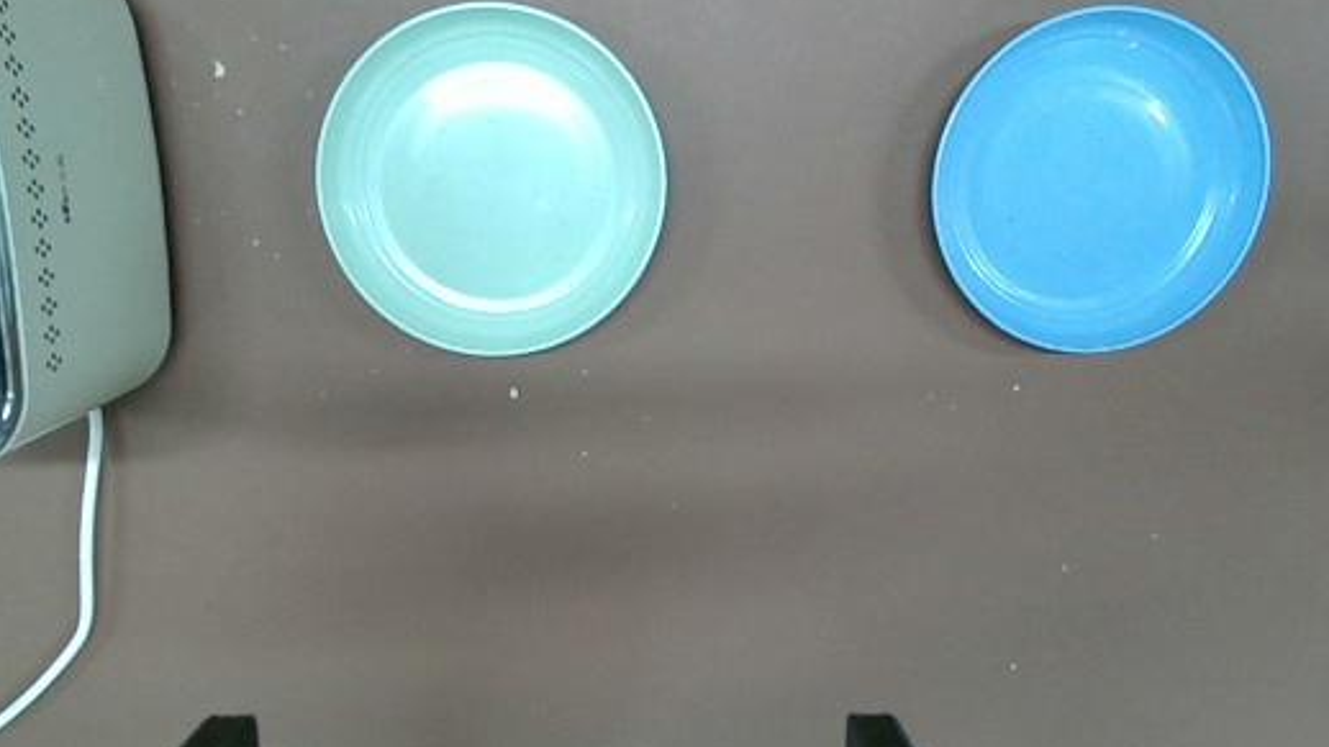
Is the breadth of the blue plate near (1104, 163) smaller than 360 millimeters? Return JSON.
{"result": true}
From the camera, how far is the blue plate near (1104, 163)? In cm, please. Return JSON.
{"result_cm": 57.9}
